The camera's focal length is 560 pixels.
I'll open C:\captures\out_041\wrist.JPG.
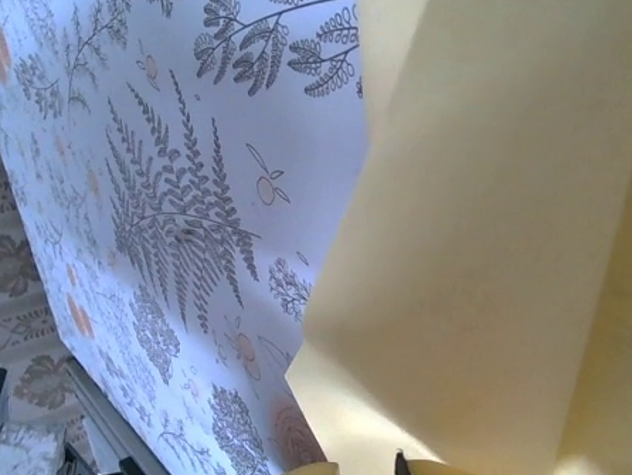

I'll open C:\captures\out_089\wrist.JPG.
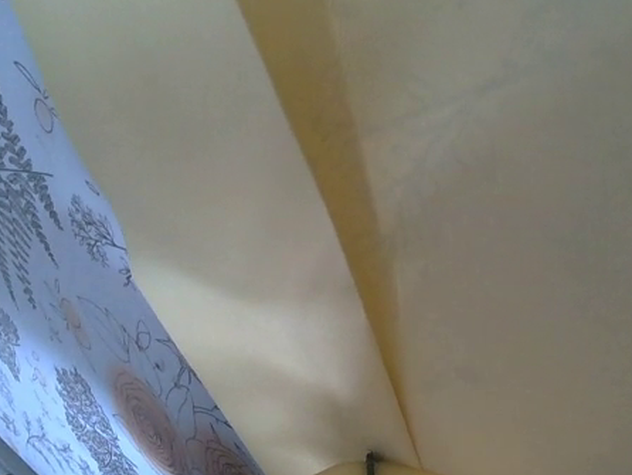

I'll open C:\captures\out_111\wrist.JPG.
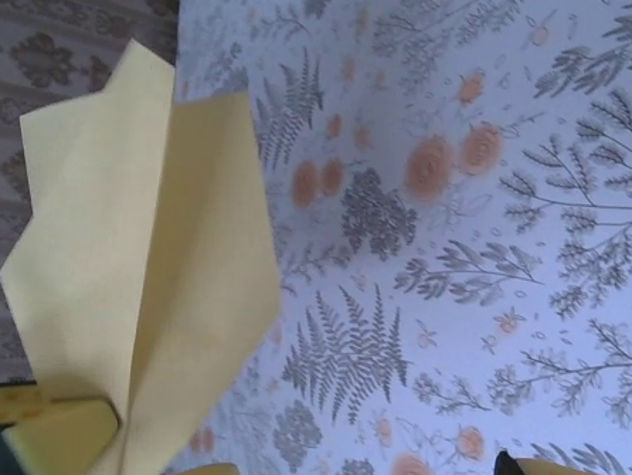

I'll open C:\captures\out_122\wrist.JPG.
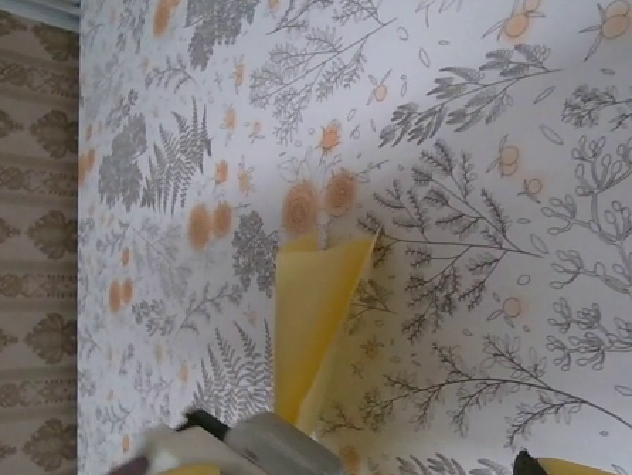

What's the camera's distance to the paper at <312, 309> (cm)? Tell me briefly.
It's 32 cm away.
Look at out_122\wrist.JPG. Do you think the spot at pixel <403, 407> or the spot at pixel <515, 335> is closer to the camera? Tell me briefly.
That's the spot at pixel <515, 335>.
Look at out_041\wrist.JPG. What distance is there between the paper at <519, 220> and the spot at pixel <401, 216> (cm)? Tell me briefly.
Around 2 cm.
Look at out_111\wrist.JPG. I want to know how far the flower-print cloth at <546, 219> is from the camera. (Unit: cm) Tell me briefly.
The camera is 26 cm from the flower-print cloth at <546, 219>.
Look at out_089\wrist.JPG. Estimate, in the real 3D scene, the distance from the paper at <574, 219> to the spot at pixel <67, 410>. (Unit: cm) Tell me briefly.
It's about 23 cm.
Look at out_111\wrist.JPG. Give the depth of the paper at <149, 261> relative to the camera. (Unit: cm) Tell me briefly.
Somewhere near 21 cm.
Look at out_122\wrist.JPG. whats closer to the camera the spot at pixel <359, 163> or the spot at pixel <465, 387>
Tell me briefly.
The closer one is the spot at pixel <465, 387>.
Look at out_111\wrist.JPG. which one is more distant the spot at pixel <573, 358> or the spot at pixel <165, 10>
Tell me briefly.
The spot at pixel <165, 10> sits farther back.
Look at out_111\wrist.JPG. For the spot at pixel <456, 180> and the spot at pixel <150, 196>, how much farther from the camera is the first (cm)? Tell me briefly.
11 cm behind.
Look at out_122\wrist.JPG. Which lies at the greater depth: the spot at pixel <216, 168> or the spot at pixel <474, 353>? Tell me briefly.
My answer is the spot at pixel <216, 168>.
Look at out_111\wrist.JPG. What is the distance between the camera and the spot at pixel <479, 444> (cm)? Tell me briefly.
The depth is 28 cm.
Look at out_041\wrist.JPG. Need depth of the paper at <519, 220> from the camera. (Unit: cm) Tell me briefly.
That's 8 cm.
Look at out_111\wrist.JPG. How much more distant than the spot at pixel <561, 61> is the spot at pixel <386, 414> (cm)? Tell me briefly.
8 cm behind.
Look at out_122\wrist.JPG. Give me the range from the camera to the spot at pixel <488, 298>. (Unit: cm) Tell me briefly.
The depth is 25 cm.
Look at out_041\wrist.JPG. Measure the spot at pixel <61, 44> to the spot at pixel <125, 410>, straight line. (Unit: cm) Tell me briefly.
Roughly 27 cm.
